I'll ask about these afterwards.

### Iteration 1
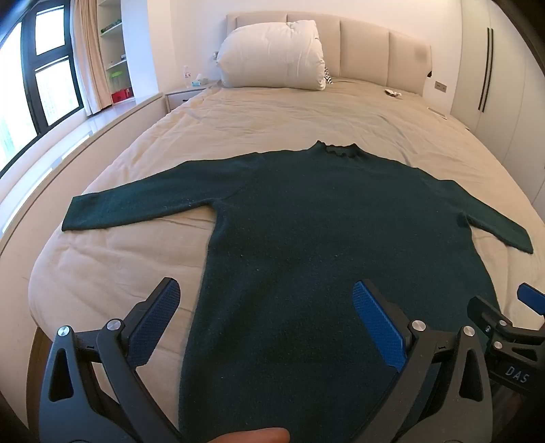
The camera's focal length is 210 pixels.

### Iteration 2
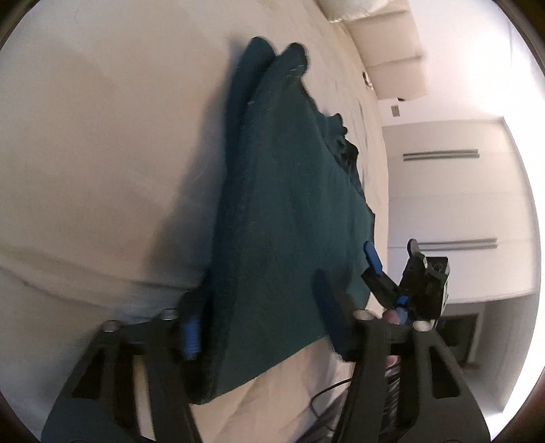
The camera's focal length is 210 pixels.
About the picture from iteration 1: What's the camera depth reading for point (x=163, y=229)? 40.1 cm
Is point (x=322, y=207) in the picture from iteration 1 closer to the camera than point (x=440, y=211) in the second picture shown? Yes
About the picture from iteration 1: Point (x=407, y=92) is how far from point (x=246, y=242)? 262.0 cm
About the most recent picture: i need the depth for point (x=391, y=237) 213.2 cm
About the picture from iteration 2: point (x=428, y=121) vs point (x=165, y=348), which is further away Point (x=428, y=121)
